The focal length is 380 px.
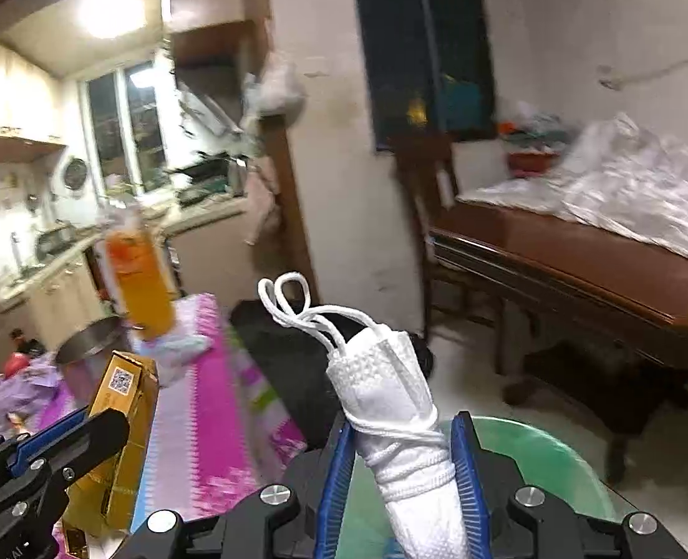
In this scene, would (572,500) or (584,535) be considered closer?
(584,535)

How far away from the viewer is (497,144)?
1.807 meters

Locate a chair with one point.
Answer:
(422, 224)

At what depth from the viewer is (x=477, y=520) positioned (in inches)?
2.70

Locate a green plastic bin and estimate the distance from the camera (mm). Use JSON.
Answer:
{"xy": [554, 461], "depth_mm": 270}

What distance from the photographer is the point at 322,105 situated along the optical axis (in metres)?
1.431

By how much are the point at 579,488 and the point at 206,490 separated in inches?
13.28

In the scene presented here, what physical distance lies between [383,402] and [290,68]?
1.472 meters

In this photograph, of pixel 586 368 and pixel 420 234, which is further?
pixel 420 234

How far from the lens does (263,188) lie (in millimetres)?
1517

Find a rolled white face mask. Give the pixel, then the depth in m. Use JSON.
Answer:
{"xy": [404, 435], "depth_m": 0.100}

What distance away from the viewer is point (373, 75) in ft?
4.950

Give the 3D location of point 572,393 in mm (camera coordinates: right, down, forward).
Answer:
(697, 342, 986)

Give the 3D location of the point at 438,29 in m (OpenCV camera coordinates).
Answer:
(0.408, -1.278, 1.594)

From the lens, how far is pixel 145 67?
9.291 feet

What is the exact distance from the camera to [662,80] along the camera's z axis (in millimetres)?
1010

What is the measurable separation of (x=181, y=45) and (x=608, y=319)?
203.8 cm

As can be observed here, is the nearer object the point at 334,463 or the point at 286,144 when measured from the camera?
the point at 334,463

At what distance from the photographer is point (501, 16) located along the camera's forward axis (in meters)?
1.631

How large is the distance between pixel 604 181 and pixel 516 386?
79.9cm
